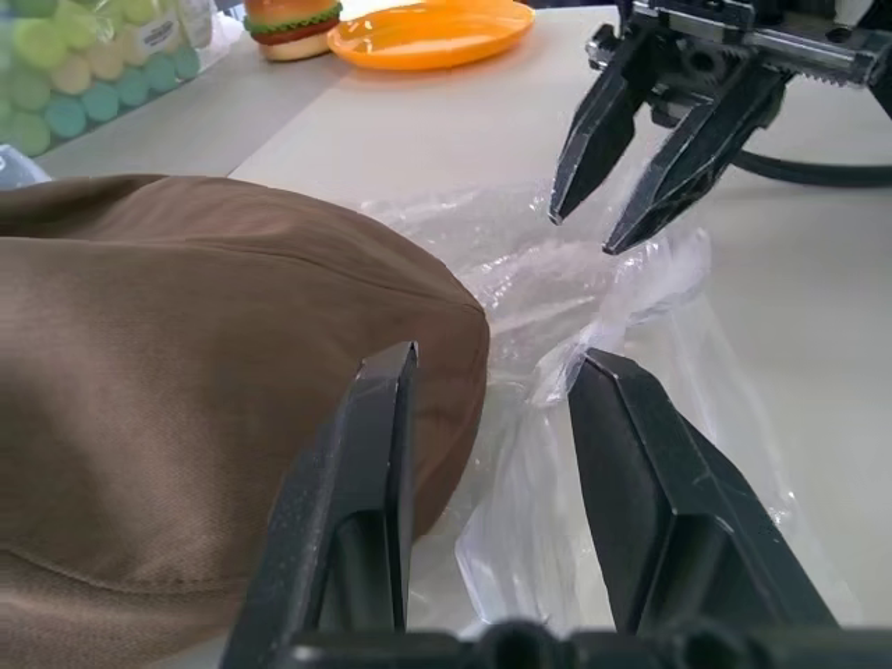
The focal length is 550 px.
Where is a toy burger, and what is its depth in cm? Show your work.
Position in the image: (289, 28)
Edge pixels: (248, 30), (328, 30)
Size in the image = 328 - 248 = 80 px
Physical size ~ 7.6 cm
Depth = focal length * physical size / size in the image = 550 * 7.6 / 80 = 52.2 cm
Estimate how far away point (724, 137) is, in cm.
16.3
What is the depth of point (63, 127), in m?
0.420
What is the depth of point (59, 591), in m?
0.096
